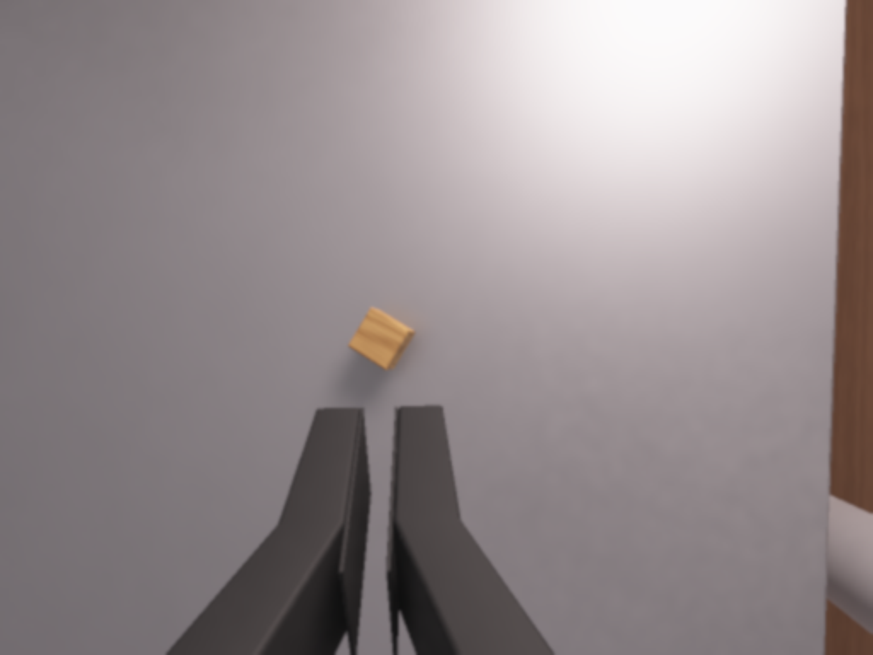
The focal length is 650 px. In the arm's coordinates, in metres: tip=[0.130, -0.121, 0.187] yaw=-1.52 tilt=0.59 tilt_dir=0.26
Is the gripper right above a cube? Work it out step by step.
Cube: pixel (381, 338)
Where the gripper would land: (476, 384)
Offset right in the picture ~ -0.055 m
Offset up in the picture ~ 0.030 m
Picture right, in the arm's axes = (cos(yaw), sin(yaw)) = (cos(-1.52), sin(-1.52)) = (0.051, -0.999)
Picture up, in the arm's axes = (-sin(yaw), cos(yaw)) = (0.999, 0.051)
Move = offset right * picture right + offset up * picture up = -0.055 * (0.051, -0.999) + 0.030 * (0.999, 0.051) = (0.027, 0.056) m
Goal = tip + move = (0.130, -0.121) + (0.027, 0.056) = (0.157, -0.065) m
Length of the move = sqrt(0.027**2 + 0.056**2) = 0.062 m
Lined up (within 0.02 m)? 0.062 >= 0.02, so no
